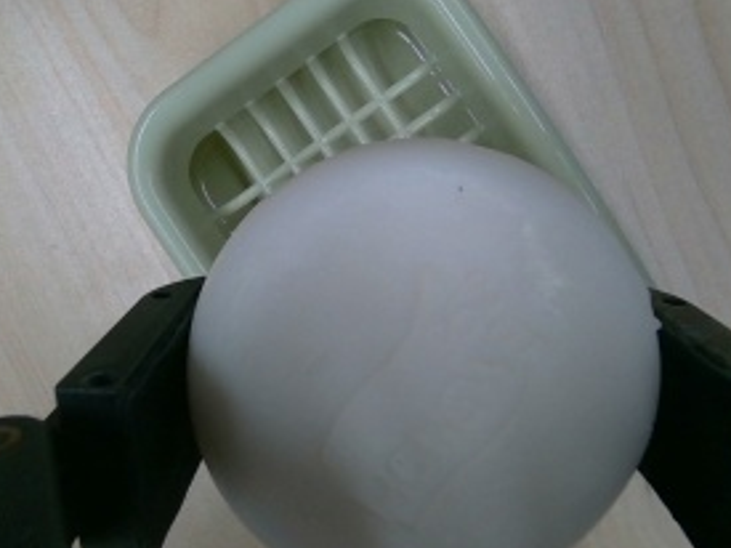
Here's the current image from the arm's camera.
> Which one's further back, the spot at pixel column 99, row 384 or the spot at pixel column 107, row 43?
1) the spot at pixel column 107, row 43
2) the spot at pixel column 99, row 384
1) the spot at pixel column 107, row 43
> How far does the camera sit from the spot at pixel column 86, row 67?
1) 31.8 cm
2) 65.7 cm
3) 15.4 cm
3) 15.4 cm
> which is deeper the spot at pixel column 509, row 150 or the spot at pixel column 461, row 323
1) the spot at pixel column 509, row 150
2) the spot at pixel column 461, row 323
1) the spot at pixel column 509, row 150
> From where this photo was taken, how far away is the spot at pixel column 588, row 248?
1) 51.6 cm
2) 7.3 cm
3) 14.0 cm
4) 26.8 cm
2) 7.3 cm
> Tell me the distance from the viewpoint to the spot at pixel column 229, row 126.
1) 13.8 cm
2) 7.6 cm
1) 13.8 cm
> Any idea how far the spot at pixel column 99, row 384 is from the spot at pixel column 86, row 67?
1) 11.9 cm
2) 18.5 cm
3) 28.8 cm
1) 11.9 cm
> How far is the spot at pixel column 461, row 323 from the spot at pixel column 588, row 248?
1.9 cm
